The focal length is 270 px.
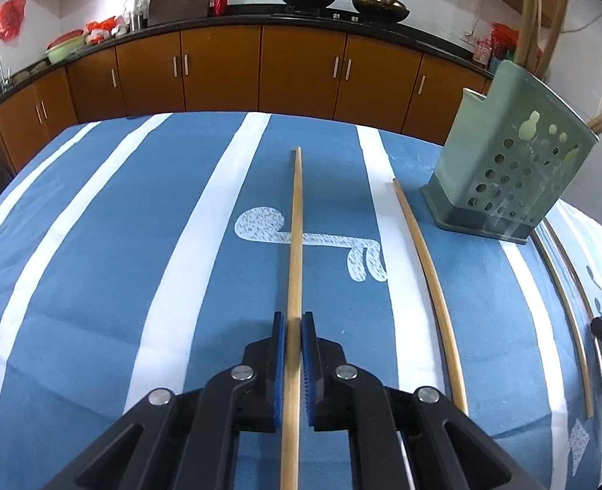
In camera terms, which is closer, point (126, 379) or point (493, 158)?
point (126, 379)

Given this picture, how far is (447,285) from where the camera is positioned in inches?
6.30

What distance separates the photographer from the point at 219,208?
0.182 metres

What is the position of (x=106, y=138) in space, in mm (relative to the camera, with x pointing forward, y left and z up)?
(248, 241, 137)

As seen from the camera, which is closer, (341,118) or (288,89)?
(288,89)

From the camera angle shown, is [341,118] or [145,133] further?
[341,118]

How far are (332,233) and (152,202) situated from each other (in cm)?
13.7

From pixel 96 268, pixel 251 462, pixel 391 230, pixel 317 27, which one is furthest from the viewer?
pixel 317 27

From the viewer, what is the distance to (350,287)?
151mm

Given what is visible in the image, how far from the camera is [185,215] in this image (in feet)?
0.572

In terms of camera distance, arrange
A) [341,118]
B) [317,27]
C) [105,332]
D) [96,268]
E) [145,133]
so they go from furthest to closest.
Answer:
[341,118], [317,27], [145,133], [96,268], [105,332]

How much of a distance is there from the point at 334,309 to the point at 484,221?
161 mm

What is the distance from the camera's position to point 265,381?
0.072 metres

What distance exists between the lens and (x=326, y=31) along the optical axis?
0.914 m

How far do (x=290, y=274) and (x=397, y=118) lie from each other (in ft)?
4.570

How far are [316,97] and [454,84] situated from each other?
2.478 ft

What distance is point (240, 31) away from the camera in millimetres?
897

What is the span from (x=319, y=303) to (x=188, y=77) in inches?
53.68

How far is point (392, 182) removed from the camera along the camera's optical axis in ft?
0.755

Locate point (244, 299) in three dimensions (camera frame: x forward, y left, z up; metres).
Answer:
(0.138, 0.030, -0.029)

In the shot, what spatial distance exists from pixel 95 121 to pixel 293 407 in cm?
179.2

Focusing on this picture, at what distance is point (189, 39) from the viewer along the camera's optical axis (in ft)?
2.904

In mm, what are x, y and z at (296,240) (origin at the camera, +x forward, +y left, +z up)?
(165, 3, 3)
